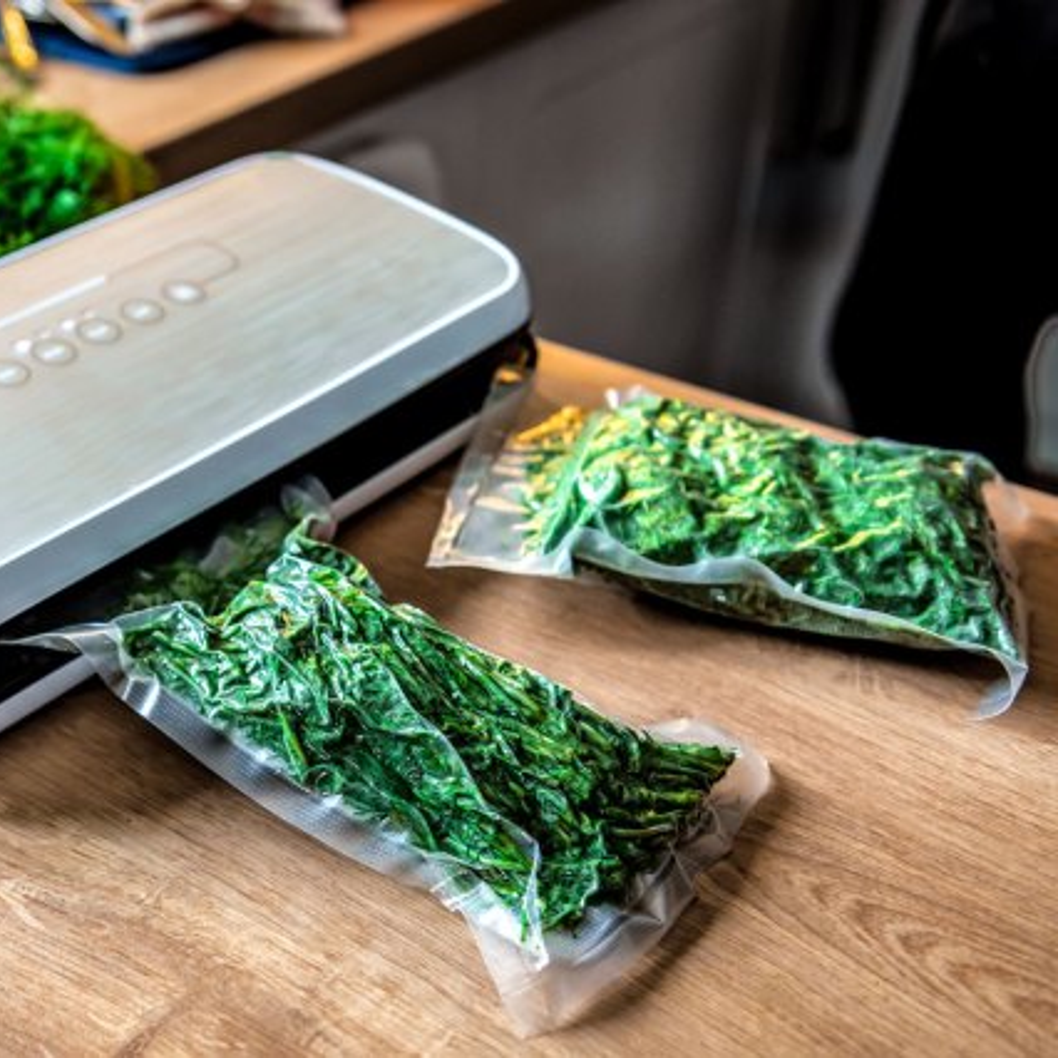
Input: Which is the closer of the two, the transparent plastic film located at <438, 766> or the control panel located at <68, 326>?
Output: The transparent plastic film
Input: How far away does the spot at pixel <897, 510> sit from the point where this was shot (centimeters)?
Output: 78.6 centimeters
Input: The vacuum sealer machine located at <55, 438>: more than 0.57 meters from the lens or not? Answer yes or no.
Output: Yes
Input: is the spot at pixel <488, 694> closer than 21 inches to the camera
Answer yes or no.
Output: No
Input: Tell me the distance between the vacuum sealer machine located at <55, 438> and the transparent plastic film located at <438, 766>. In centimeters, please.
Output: 18.3 centimeters
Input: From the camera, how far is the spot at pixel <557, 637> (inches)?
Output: 31.8 inches
